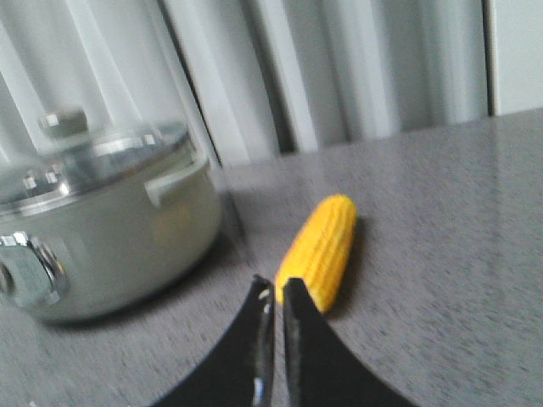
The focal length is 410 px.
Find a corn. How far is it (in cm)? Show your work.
Pixel: (316, 259)
Edges: (292, 243), (347, 260)
Span in the image = √((347 − 292)² + (260 − 243)²) = 58 px
Physical span ≈ 5.0 cm
Depth = focal length × physical span / span in the image = 410 × 5.0 / 58 = 35.3 cm
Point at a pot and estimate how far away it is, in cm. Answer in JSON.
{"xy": [112, 216], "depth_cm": 35.2}
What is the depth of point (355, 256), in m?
0.401
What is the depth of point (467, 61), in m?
0.600
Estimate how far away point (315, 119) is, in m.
0.688
